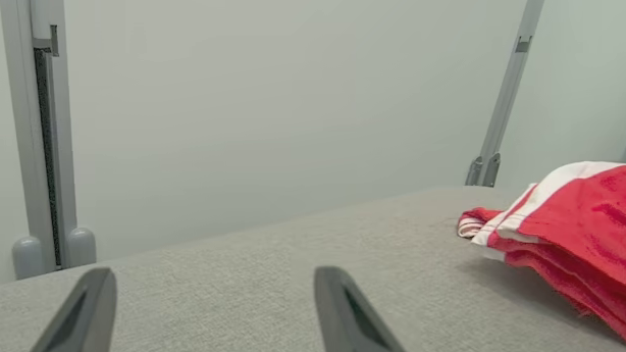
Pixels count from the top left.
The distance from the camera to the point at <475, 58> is 43.1 inches.
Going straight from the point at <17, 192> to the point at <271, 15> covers 16.8 inches.
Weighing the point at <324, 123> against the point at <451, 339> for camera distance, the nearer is the point at <451, 339>.
